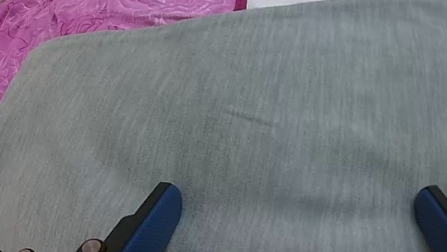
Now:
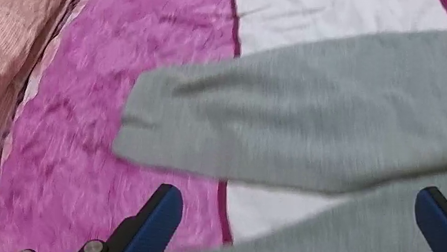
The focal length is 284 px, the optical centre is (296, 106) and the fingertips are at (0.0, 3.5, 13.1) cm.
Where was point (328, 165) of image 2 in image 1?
out of view
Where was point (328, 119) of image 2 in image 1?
out of view
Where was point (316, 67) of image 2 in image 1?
out of view
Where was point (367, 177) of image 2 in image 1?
out of view
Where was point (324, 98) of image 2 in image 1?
out of view
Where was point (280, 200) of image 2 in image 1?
out of view
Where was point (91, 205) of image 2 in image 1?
[87, 1]
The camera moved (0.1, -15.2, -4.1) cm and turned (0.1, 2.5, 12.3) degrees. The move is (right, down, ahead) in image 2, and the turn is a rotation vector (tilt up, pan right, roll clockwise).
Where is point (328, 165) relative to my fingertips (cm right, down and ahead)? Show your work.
In image 1: out of view, so can't triangulate
Estimated depth ≈ 22.1 cm
Right of the camera = (x − centre x) × depth ÷ focal length = (328 − 296) × 22.1 ÷ 284 = 2.5 cm
Down from the camera = (y − centre y) × depth ÷ focal length = (165 − 106) × 22.1 ÷ 284 = 4.6 cm
Offset = (right, down, depth) − fingertips = (2.5, 4.6, 22.1) − (0.0, 3.5, 13.1) = (2.5, 1.1, 9.0) cm
Between the fingers? no
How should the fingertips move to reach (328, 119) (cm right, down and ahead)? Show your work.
In image 1: out of view, so can't triangulate
Estimated depth ≈ 24.8 cm
Right of the camera = (x − centre x) × depth ÷ focal length = (328 − 296) × 24.8 ÷ 284 = 2.8 cm
Down from the camera = (y − centre y) × depth ÷ focal length = (119 − 106) × 24.8 ÷ 284 = 1.1 cm
Offset = (right, down, depth) − fingertips = (2.8, 1.1, 24.8) − (0.0, 3.5, 13.1) = (2.8, -2.4, 11.7) cm
Between the fingers? no
